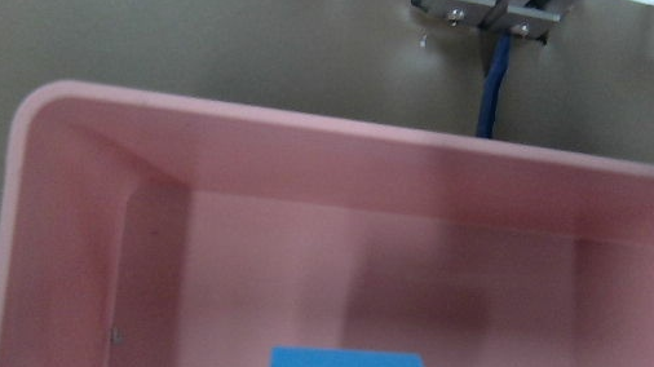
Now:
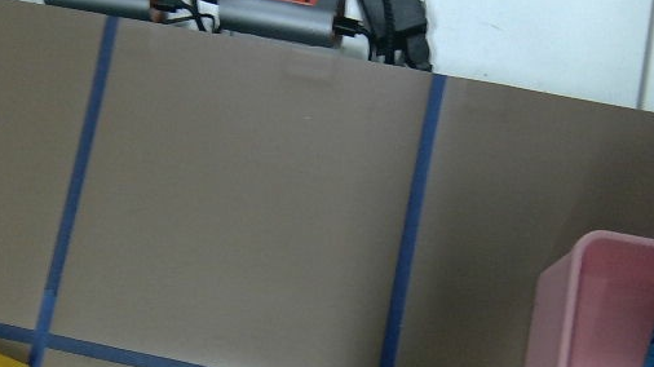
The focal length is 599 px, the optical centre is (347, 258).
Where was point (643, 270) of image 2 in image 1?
[243, 170]
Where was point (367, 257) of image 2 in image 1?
out of view
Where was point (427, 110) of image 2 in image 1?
out of view
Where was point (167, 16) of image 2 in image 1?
out of view
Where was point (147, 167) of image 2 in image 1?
out of view
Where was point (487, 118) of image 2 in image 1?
out of view
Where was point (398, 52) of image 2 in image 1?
out of view
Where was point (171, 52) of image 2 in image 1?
out of view
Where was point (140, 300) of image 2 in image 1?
out of view
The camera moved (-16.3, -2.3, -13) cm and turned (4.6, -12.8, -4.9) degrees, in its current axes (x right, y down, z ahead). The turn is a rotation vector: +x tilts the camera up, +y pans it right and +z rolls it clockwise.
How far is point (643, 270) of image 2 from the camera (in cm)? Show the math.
In image 1: (243, 170)
Lens distortion: small
Without the rotation = (243, 170) rotated by (-4.6, 12.8, 4.9) degrees = (384, 217)
Disparity in x = 384 - 643 = -259 px
Pixels from centre = 384 - 347 = 37 px
Depth = (focal length · move right - pixels from centre · move ahead) / disparity = (599 · (-16.3) - 37 · (-13)) / (-259) = (-9763.7 - (-481)) / (-259) = -9282.7 / (-259) = 35.8 cm
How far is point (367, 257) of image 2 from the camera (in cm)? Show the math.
In image 1: out of view, so can't triangulate
Depth by eye ≈ 41.3 cm
